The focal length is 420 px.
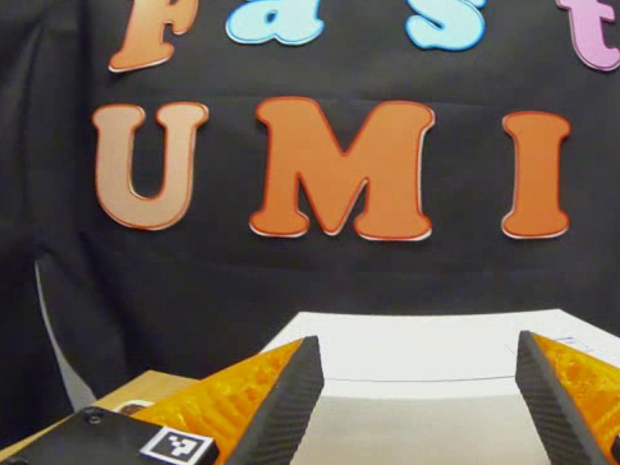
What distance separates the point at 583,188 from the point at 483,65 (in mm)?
382

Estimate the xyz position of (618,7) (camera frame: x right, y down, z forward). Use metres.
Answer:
(0.788, -0.663, 0.687)

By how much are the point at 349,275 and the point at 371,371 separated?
44.2cm

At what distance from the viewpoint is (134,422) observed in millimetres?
93

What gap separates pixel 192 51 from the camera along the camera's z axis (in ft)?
2.821

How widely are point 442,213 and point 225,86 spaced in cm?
56.2

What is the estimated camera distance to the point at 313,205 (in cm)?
81.2

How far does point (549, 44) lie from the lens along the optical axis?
72.2cm

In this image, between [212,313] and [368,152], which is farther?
[212,313]

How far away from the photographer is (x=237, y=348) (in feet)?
2.931

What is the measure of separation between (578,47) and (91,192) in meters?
1.256

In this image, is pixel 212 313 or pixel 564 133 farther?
pixel 212 313

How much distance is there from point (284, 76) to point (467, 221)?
52.0 cm

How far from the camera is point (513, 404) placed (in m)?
0.309

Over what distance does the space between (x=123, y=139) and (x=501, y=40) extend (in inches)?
36.31

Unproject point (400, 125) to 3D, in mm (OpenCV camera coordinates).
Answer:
(178, -241, 773)

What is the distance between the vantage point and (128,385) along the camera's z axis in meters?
0.813

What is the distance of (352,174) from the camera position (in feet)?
2.605

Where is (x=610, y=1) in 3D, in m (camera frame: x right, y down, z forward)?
(0.766, -0.679, 0.691)

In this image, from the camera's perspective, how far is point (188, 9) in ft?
2.849
